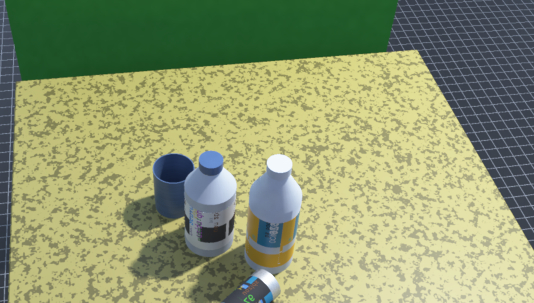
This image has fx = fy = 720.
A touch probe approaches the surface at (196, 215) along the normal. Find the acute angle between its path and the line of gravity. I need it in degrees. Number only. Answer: 90
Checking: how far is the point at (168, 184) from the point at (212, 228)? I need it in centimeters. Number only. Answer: 9
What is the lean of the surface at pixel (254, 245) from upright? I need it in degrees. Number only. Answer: 0
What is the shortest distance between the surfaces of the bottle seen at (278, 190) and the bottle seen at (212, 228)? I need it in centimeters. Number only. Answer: 2
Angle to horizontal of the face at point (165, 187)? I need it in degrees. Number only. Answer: 90
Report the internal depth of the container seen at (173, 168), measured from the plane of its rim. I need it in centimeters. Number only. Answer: 7
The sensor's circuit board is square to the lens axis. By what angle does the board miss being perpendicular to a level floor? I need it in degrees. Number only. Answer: 45
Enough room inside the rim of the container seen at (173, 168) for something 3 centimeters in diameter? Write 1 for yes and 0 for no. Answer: 1
